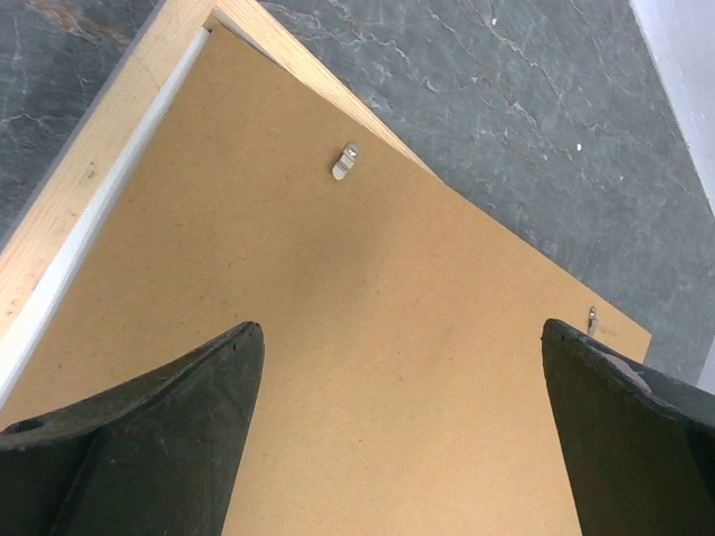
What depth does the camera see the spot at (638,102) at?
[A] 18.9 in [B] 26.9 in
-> [A]
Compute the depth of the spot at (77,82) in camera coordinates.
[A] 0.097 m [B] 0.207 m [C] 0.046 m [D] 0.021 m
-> [B]
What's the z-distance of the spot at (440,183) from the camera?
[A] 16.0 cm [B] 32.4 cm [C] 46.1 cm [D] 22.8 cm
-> [B]
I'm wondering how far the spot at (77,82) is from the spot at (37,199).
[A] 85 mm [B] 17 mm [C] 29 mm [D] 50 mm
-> [D]
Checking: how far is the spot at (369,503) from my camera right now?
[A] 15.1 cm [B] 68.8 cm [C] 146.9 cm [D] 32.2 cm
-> [D]
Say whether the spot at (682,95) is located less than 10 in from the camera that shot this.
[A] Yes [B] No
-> [B]
